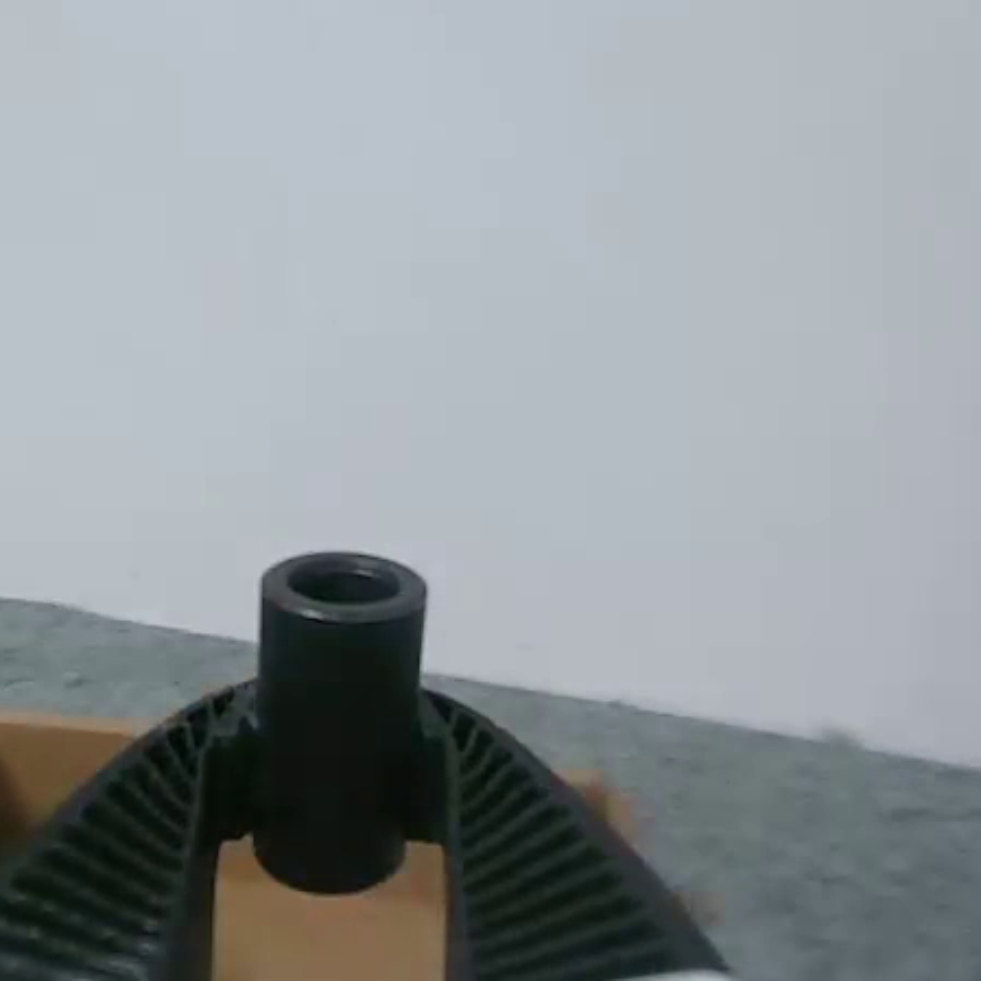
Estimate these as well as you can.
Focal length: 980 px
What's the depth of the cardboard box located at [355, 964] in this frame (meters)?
0.229 meters
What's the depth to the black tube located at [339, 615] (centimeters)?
10.4 centimeters
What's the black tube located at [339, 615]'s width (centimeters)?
1.8 centimeters
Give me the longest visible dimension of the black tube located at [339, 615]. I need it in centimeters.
3.9 centimeters
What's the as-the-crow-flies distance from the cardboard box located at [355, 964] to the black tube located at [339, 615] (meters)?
0.156 meters
